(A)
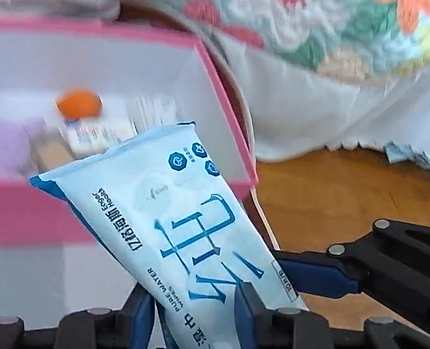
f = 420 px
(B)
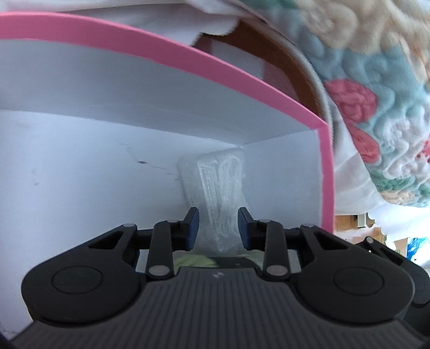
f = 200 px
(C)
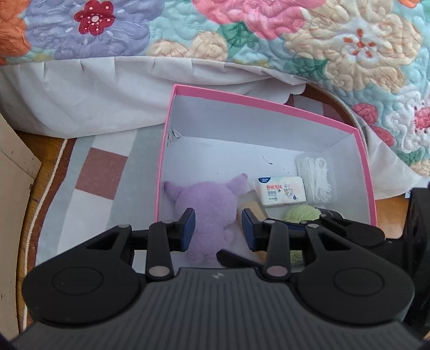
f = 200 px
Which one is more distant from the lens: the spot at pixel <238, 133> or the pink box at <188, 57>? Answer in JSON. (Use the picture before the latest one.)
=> {"result": "spot at pixel <238, 133>"}
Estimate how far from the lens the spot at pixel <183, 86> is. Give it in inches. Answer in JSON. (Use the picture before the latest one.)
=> {"result_in": 4.0}
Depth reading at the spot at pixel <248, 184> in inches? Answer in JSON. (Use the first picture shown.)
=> {"result_in": 15.4}
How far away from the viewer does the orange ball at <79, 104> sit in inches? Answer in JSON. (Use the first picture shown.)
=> {"result_in": 18.1}
